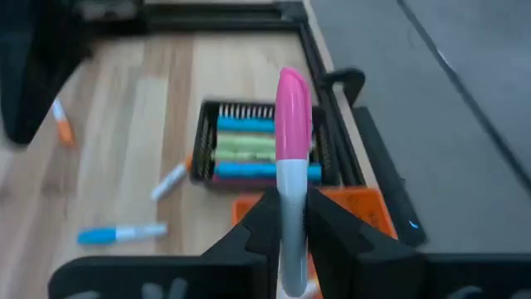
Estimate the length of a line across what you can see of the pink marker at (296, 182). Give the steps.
Physical span ≈ 1.2 cm
Edges: (277, 182), (307, 182)
Span in the image = 307 - 277 = 30 px
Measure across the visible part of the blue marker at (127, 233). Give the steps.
Physical span ≈ 8.5 cm
Edges: (78, 237), (166, 231)
Span in the image = √((166 - 78)² + (237 - 231)²) = 88 px
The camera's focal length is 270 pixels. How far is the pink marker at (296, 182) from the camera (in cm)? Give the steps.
Depth = focal length · physical span / span in the image = 270 · 1.2 / 30 = 10.8 cm
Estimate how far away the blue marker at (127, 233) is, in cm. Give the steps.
Depth = focal length · physical span / span in the image = 270 · 8.5 / 88 = 26.1 cm
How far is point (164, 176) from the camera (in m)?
0.319
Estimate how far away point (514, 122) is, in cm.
159.0
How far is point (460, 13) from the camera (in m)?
2.141
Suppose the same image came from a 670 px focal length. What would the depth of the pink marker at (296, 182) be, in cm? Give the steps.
Depth = focal length · physical span / span in the image = 670 · 1.2 / 30 = 26.8 cm
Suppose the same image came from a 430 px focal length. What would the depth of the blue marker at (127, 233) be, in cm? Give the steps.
Depth = focal length · physical span / span in the image = 430 · 8.5 / 88 = 41.5 cm
